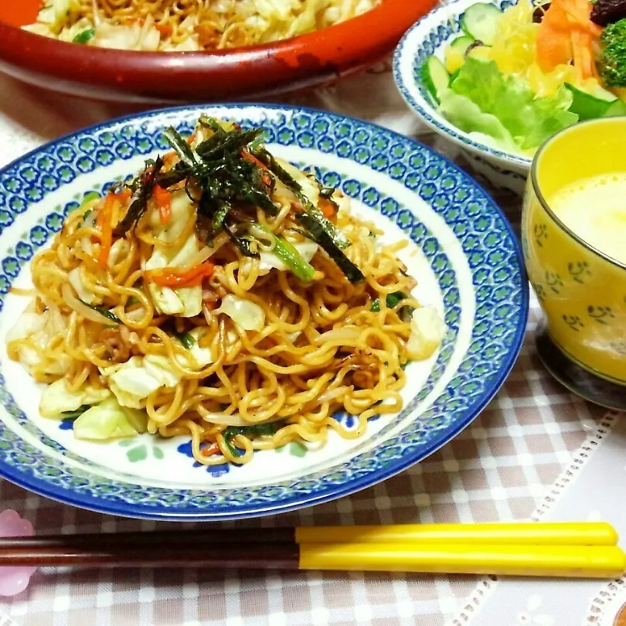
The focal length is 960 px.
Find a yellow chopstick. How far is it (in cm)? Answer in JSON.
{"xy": [464, 533], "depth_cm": 33.7}
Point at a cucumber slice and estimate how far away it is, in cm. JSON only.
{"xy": [590, 103], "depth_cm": 46.7}
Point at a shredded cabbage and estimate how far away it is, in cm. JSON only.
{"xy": [110, 422], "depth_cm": 36.7}
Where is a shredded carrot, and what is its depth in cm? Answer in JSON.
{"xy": [106, 229], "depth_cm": 38.9}
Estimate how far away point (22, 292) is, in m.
0.410
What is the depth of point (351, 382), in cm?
39.2
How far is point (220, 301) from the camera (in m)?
0.382
